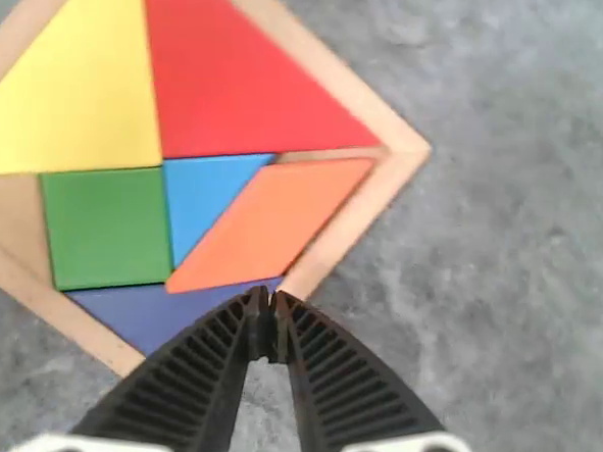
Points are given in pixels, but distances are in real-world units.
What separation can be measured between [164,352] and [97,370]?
0.071m

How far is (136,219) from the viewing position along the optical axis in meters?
0.143

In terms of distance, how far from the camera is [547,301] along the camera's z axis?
0.554 ft

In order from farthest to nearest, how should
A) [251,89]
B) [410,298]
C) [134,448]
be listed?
1. [410,298]
2. [251,89]
3. [134,448]

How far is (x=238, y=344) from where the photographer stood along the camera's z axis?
0.354 feet

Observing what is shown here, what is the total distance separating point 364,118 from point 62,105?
91 mm

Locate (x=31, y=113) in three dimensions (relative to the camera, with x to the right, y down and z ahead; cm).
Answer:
(-7.9, -3.3, 13.6)

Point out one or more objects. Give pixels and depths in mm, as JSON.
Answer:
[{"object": "large yellow triangle", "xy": [80, 97], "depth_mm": 137}, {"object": "dark blue triangle", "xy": [161, 312], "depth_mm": 146}, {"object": "small light blue triangle", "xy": [211, 194], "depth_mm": 144}, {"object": "large red triangle", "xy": [232, 76], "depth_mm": 141}, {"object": "square wooden tray", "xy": [396, 149], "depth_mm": 150}, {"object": "orange parallelogram", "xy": [272, 219], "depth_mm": 148}]

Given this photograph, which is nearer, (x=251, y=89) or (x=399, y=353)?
(x=251, y=89)

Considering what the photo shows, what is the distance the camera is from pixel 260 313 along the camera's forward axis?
0.392 ft

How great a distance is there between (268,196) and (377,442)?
0.087m

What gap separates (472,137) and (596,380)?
0.343ft

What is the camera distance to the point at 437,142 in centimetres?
16.0

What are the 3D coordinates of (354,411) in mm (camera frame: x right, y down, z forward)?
(10, 35, 86)

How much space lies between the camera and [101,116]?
0.138 meters

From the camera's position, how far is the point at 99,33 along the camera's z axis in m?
0.136

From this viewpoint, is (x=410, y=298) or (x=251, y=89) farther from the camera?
(x=410, y=298)

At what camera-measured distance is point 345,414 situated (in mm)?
85
